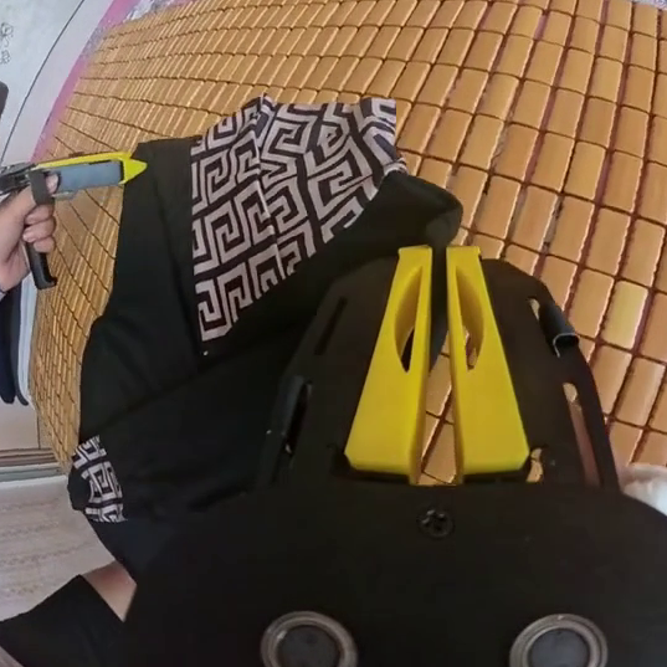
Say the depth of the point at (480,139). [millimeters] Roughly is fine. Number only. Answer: 187
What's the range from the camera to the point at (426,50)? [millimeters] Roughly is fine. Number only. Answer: 204
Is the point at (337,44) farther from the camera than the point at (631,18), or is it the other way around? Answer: point at (337,44)
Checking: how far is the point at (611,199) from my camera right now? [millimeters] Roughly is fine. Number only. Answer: 147
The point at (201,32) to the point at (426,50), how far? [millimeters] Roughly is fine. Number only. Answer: 367
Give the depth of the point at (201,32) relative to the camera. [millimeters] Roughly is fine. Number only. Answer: 367
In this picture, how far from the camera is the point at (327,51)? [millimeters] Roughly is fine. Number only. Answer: 254
